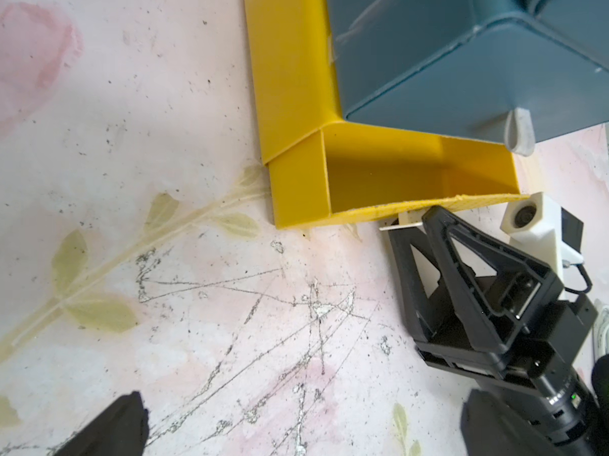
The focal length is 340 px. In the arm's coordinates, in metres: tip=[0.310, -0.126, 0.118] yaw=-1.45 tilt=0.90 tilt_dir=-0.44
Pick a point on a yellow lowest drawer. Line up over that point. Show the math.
Yellow lowest drawer: pixel (310, 158)
Spot straight below the gripper: (197, 370)
Error right in the picture ≈ 0.034 m
Error up in the picture ≈ 0.099 m
Picture right, in the arm's axes = (cos(yaw), sin(yaw)) = (cos(-1.45), sin(-1.45)) = (0.121, -0.993)
Picture up, in the arm's axes = (-sin(yaw), cos(yaw)) = (0.993, 0.121)
Move = error right · picture right + error up · picture up = 0.034 · (0.121, -0.993) + 0.099 · (0.993, 0.121) = (0.102, -0.022) m
Target = tip + move = (0.310, -0.126) + (0.102, -0.022) = (0.412, -0.148) m
Length of the move = √(0.102² + (-0.022)²) = 0.104 m
Already lined up (within 0.02 m)? 0.104 ≥ 0.02, so no
